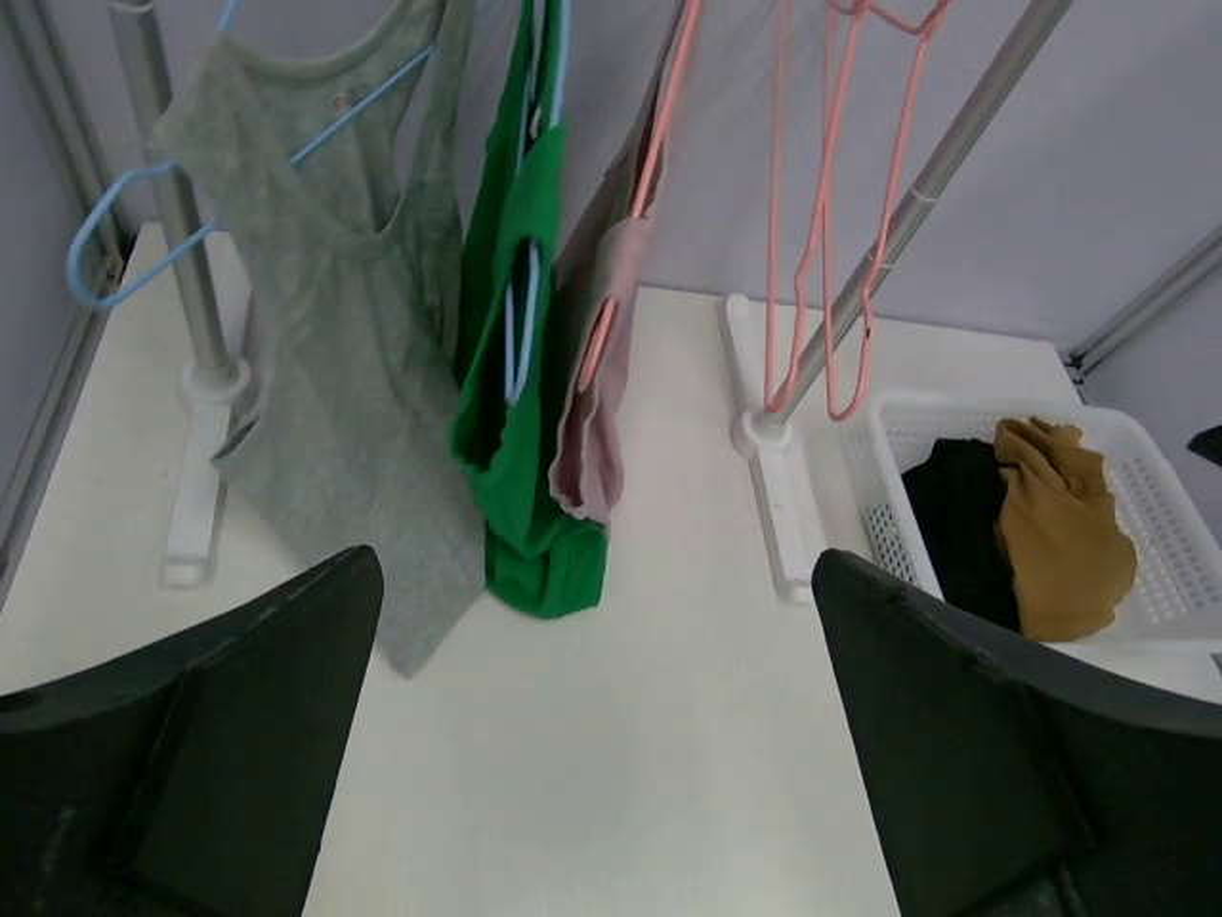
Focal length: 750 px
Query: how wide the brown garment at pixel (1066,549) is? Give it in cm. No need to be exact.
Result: roughly 11 cm
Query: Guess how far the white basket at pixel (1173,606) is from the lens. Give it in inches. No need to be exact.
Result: roughly 29 in
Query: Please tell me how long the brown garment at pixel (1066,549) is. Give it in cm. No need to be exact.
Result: roughly 21 cm
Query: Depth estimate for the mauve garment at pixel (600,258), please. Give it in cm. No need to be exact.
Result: roughly 38 cm
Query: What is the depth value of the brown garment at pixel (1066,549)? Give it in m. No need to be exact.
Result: roughly 0.65 m
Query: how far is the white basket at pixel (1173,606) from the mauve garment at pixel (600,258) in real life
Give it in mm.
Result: roughly 705 mm
